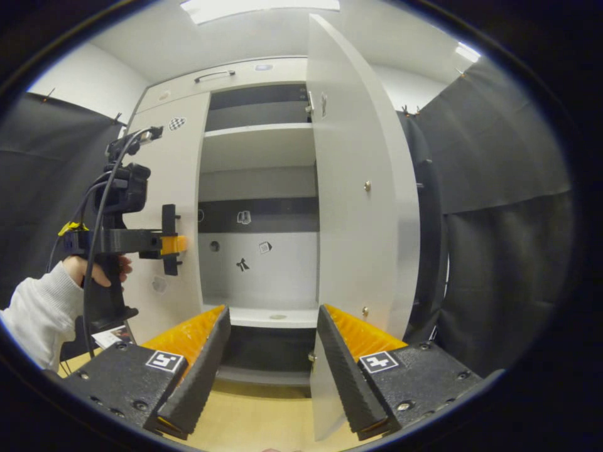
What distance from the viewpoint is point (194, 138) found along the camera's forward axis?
0.34m

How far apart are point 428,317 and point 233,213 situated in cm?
115.6

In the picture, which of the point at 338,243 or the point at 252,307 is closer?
the point at 338,243

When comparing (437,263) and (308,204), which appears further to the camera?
(437,263)

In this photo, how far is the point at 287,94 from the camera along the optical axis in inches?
16.30

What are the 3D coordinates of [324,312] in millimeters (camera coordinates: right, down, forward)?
(19, 72, 136)

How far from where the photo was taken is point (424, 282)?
0.90 meters

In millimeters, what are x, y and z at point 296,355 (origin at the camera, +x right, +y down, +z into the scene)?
(2, 456, 510)

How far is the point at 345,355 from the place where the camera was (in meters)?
0.08

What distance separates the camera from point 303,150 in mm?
484

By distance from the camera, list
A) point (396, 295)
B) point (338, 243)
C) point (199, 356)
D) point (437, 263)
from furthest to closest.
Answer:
point (437, 263) → point (338, 243) → point (396, 295) → point (199, 356)

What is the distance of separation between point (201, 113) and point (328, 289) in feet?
1.56

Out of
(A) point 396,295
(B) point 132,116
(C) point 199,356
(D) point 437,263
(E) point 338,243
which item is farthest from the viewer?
(D) point 437,263

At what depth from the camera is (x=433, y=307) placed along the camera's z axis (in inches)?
33.29

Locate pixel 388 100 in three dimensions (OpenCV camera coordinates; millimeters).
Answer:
(61, -92, 98)

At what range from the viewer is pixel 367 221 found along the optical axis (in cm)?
13.8

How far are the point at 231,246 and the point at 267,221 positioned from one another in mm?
148

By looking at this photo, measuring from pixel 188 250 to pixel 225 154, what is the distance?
30.3 cm

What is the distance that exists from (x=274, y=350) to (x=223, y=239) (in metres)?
0.44

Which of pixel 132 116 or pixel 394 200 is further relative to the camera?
pixel 132 116

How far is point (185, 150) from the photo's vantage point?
1.114 feet

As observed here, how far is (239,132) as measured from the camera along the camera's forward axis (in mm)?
364

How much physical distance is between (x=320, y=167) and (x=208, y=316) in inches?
12.12
